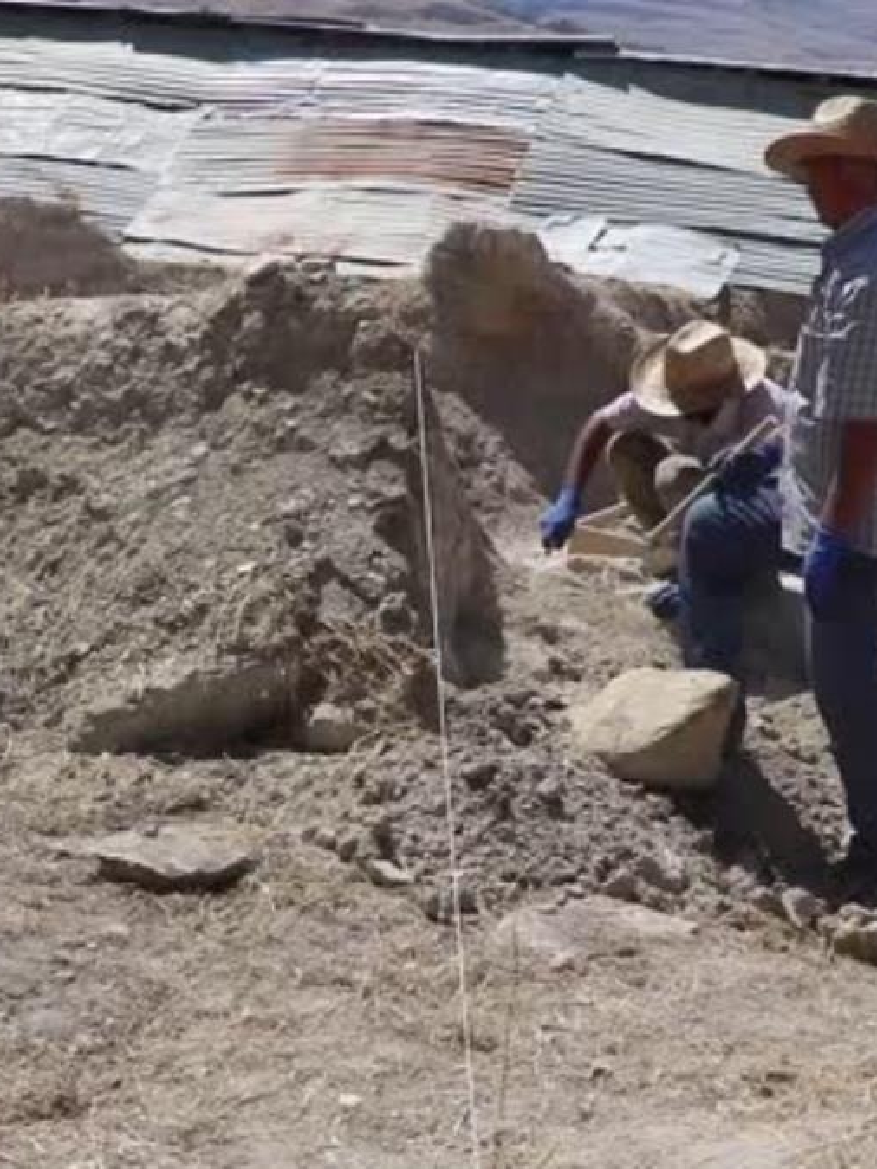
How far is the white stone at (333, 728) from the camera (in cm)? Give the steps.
Endpoints: (301, 728), (368, 728)
True size ≈ 14.2 cm
Apparent size = 368 − 301 = 67 px
Focal length ≈ 2960 px
Distance = focal length × true size / apparent size = 2960 × 14.2 / 67 = 627.3 cm
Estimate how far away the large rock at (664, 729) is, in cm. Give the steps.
Endpoints: (569, 717), (738, 716)
True size ≈ 35.4 cm
Apparent size = √((738 − 569)² + (717 − 716)²) = 169 px
Distance = focal length × true size / apparent size = 2960 × 35.4 / 169 = 620.0 cm
